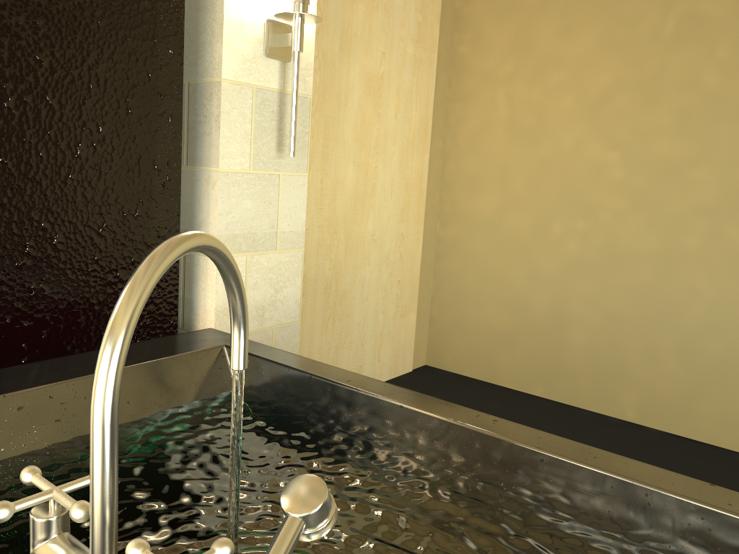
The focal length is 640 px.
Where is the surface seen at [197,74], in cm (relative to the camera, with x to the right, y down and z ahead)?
(-61, -69, 228)

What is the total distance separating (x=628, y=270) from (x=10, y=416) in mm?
3012

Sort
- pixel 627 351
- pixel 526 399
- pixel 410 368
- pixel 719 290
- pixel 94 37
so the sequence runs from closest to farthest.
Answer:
pixel 94 37 → pixel 719 290 → pixel 627 351 → pixel 526 399 → pixel 410 368

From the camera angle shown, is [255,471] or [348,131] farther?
[348,131]

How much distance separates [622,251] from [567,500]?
8.14 feet

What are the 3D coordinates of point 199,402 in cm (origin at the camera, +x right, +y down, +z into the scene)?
(-45, 36, 169)

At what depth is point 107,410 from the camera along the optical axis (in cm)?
46

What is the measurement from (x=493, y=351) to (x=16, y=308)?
9.28ft

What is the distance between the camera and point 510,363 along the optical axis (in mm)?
3903

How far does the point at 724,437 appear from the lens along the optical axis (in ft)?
10.6

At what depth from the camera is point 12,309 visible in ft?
5.84

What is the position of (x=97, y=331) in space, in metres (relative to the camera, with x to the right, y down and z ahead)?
(-0.85, 0.20, 1.99)

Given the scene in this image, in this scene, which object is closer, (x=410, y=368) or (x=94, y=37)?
(x=94, y=37)

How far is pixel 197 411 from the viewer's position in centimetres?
162

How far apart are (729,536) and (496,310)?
2.87 m

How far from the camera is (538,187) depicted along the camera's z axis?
3707 mm

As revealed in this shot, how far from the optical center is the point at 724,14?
10.1ft

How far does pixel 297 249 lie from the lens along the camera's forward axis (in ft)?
8.64

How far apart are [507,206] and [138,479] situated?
2972 millimetres

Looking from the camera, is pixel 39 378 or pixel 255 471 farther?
pixel 39 378

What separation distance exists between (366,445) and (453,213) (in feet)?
8.96

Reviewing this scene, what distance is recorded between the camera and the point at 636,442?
3.23m

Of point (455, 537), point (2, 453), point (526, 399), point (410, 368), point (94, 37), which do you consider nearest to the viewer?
point (455, 537)
